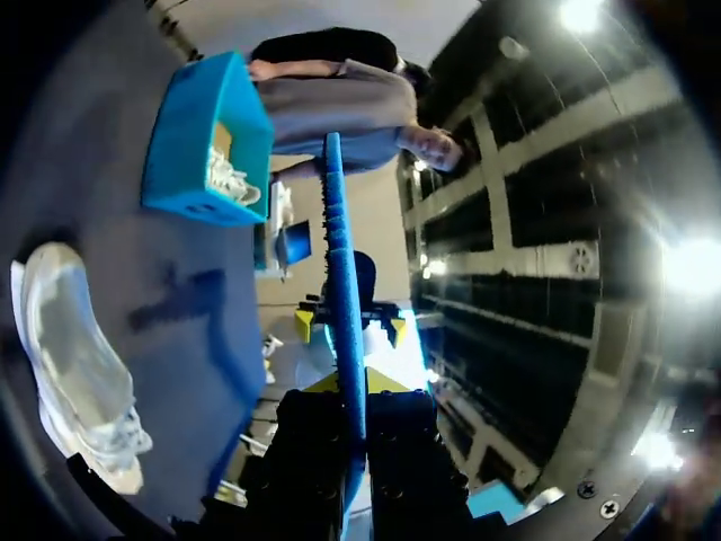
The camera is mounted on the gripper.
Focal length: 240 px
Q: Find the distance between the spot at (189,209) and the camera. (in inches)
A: 13.6 inches
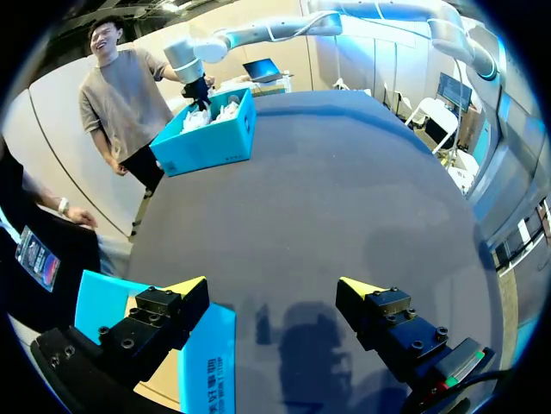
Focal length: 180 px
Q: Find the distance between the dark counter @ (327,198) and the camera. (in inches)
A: 15.3 inches
